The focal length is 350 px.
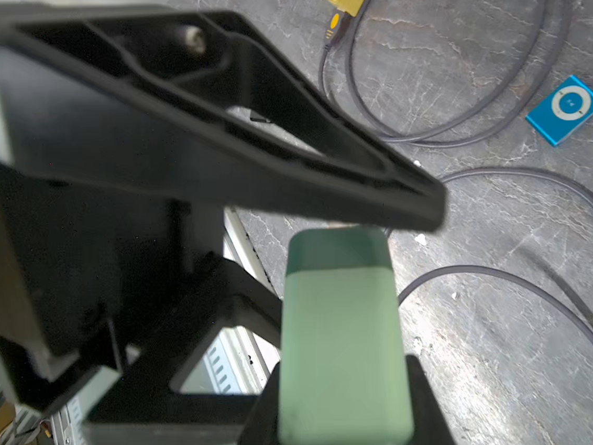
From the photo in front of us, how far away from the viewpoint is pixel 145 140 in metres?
0.060

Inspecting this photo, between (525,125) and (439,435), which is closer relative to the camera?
(439,435)

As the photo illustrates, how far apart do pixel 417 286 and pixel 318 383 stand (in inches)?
9.78

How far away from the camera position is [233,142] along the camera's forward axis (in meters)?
0.063

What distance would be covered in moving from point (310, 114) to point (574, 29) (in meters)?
0.253

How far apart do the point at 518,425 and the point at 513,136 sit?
197 mm

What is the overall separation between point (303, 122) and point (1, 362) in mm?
97

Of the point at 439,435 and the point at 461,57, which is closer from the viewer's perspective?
the point at 439,435

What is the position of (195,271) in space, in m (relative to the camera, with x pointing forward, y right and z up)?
(0.138, -0.036, -0.016)

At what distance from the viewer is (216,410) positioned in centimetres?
10.6

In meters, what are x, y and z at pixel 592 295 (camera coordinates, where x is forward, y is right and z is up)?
(0.220, 0.198, -0.046)

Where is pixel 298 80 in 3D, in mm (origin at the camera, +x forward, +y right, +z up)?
(92, 1, 36)

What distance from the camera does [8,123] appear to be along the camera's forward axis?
0.063 m

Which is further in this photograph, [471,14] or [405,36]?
[405,36]

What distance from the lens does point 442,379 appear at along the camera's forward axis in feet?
0.943

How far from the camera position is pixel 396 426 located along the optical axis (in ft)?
0.218

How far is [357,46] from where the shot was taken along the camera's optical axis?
1.091 ft

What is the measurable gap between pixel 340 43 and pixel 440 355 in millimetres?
286

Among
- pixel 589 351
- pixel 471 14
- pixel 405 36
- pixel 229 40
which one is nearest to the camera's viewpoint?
pixel 229 40

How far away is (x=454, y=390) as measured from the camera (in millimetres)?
281

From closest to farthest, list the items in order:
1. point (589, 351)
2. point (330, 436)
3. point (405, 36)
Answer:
point (330, 436) < point (589, 351) < point (405, 36)

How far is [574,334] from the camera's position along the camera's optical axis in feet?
0.748

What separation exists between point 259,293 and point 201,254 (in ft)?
0.084
